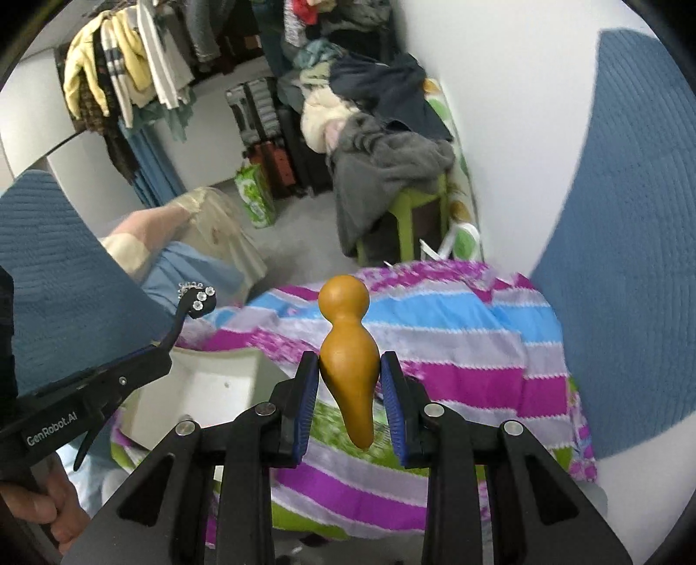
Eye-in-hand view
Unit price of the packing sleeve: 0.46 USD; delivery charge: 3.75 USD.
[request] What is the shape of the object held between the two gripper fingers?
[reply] Gourd-like, with a narrow waist
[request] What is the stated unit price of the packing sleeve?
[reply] The stated unit price of the packing sleeve is 0.46 USD.
[request] What's the length of the vector from the green stool @ x=405, y=226 to the striped cloth @ x=457, y=339? Report lengths in millimeters.
[reply] Roughly 446 mm
[request] What distance separates the orange gourd-shaped pendant @ x=348, y=343 from the camera? Report lengths in millimeters.
[reply] Roughly 117 mm
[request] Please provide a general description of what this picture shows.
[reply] A gripper holds a smooth orange-brown object above a multicoloured striped cloth in a cluttered room, with clothes hanging and piled in the background.
[request] What's the depth to the striped cloth @ x=457, y=339? Report lengths in millimeters.
[reply] Roughly 385 mm
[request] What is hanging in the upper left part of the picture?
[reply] Assorted clothes
